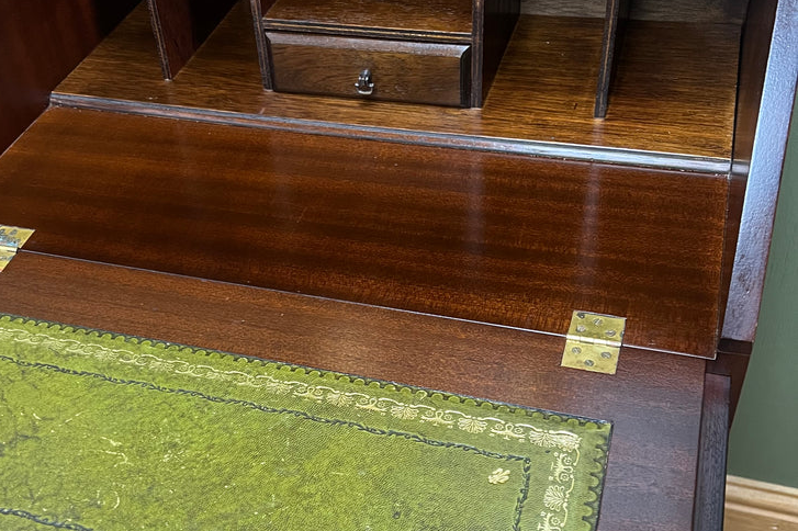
How much distance separates the camera from the small wooden drawer seen at (369, 67)? I need it in meters. Digits only. 1.5
Give me the longest visible dimension of the small wooden drawer seen at (369, 67). I need it in meters. Digits only. 0.2
Can you estimate how long the interior shelf seen at (509, 116) is? I need it in meters. Digits only. 0.7
Tell me how far into the scene the interior shelf seen at (509, 116) sits, measured from the camera. I need it in meters. Digits only. 1.5
Depth reading at the wood grain panel seen at (364, 219)? I need it in meters. Digits only. 1.4
